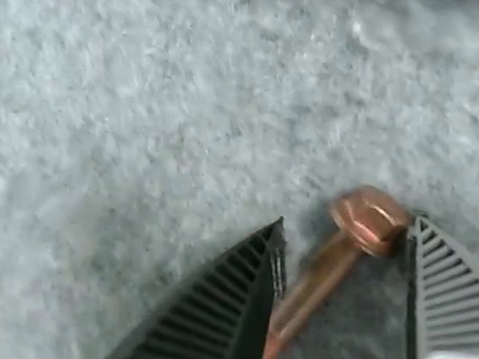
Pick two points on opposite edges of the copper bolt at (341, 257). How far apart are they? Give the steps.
Actual size ≈ 4.6 cm
Edge pixels: (285, 345), (384, 193)
Size in the image = sqrt((384 - 285)^2 + (345 - 193)^2) = 181 px
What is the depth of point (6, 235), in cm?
14.5
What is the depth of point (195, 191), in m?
0.13
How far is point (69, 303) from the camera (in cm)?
14.0
